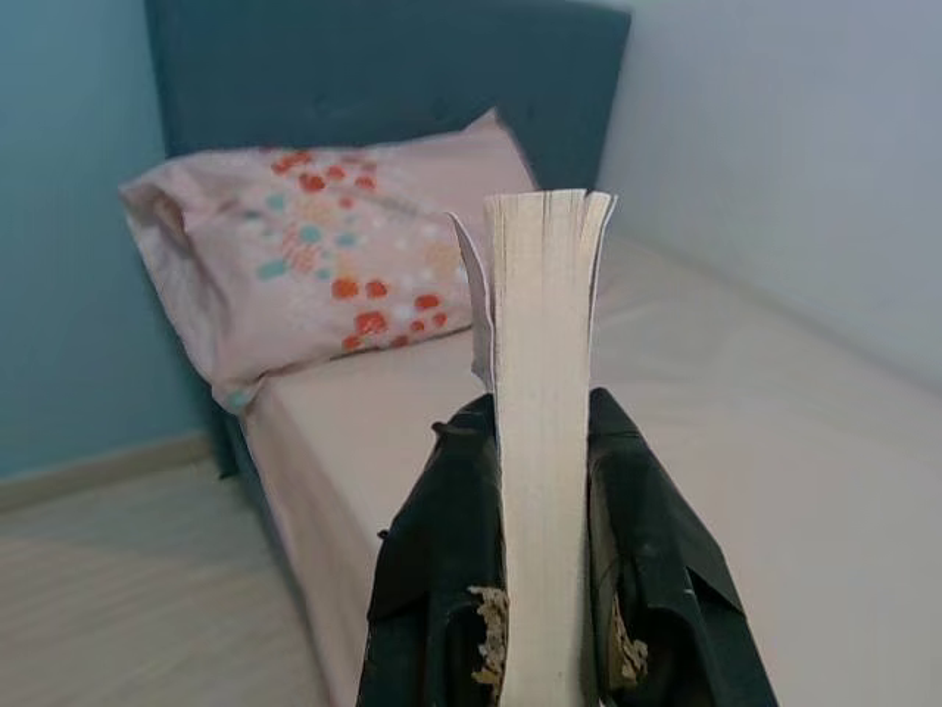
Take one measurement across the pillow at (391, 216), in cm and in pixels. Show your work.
Actual size ≈ 59.9 cm
Endpoints: (162, 300), (525, 167)
Size in the image = √((525 - 162)² + (300 - 167)²) = 387 px
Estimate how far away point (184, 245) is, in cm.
85.1
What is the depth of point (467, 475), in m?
0.08
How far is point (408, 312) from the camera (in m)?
0.82
